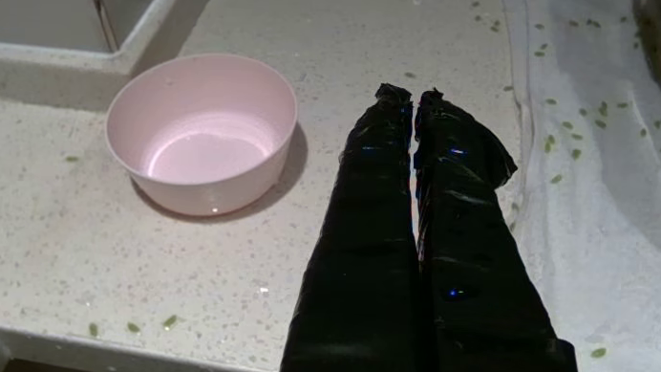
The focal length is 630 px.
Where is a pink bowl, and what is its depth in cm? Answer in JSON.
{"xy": [203, 116], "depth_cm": 44.1}
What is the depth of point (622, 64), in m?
0.49
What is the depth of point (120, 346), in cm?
33.3
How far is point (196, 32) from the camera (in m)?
0.52
